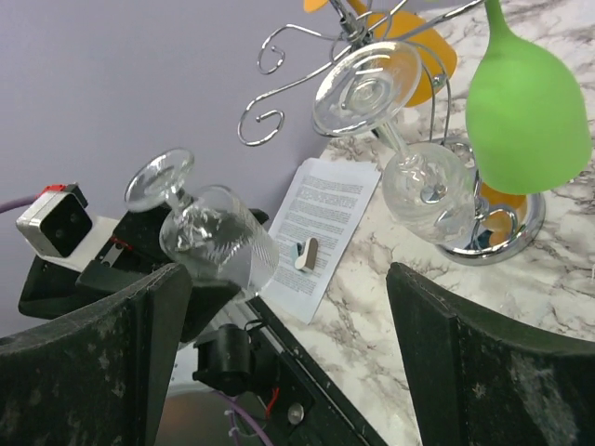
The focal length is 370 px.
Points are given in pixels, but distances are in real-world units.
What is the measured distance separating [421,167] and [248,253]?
0.476ft

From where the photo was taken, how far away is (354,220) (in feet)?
2.113

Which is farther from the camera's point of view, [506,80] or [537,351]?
[506,80]

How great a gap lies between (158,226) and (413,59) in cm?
24.7

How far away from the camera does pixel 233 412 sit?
620 mm

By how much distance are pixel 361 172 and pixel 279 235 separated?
0.690 feet

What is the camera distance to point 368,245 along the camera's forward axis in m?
0.602

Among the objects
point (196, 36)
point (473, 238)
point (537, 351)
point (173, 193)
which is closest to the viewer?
point (537, 351)

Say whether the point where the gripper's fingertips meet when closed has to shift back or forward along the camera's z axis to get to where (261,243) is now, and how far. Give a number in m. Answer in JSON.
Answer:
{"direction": "forward", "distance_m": 0.125}

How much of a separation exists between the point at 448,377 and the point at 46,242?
297 mm

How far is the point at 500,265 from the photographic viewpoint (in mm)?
454

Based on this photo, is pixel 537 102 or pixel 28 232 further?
pixel 28 232

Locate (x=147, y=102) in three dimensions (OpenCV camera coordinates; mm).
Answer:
(-264, -212, 624)

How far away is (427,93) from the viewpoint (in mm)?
415

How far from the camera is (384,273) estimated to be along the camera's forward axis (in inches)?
21.97

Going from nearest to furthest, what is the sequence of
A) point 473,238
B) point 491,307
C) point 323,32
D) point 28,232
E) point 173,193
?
point 173,193 → point 28,232 → point 491,307 → point 473,238 → point 323,32

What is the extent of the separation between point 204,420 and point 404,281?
0.673 metres

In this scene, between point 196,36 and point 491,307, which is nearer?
point 491,307

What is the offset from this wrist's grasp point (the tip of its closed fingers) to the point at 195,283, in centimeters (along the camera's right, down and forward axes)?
(-6.9, 2.2, 11.2)

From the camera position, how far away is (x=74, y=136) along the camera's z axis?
23.02 inches

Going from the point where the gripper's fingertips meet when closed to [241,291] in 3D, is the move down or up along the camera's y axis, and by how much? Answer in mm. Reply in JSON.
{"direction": "down", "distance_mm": 28}

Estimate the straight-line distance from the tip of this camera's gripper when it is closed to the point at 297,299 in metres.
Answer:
0.514

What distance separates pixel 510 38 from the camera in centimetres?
23.7

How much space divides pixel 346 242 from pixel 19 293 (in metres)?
0.553

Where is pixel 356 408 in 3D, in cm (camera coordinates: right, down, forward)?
(7.6, 24.8, 49.1)

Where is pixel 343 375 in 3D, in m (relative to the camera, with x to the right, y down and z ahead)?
(0.063, 0.218, 0.526)

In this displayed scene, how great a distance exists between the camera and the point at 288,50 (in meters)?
0.726
